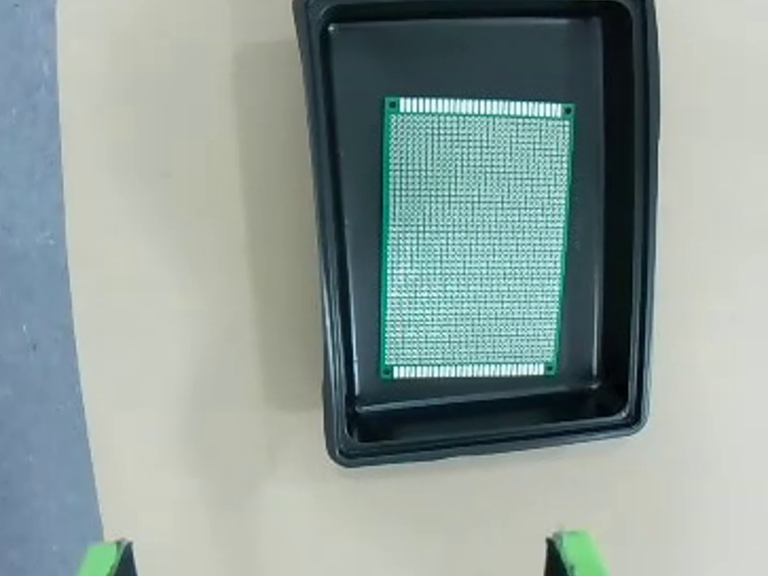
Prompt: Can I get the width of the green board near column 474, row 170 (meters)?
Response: around 0.079 m

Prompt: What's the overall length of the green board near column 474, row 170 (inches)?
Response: around 4.7 in

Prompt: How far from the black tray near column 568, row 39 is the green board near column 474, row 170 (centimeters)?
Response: around 6.8 cm

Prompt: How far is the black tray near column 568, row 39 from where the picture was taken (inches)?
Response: around 11.4 in

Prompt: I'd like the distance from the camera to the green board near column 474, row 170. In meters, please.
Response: around 0.306 m

